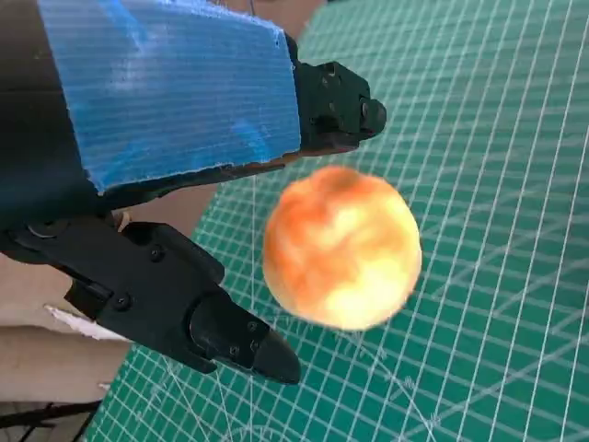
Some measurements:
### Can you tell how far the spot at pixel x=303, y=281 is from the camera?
14.7 cm

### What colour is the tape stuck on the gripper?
Bright blue

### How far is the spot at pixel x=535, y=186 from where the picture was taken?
16.2 cm

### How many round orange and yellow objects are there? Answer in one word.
One

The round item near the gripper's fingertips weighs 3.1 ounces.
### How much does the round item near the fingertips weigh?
3.1 ounces

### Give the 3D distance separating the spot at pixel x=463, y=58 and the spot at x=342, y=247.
15.8 cm

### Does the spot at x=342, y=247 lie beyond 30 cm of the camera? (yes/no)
No

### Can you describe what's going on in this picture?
A dark mechanical gripper reaches in from the left, with its fingers open near a rounded object. The object is on a surface marked with a grid of pale lines. Some blurry brownish and beige things are visible beyond the edge of the surface.

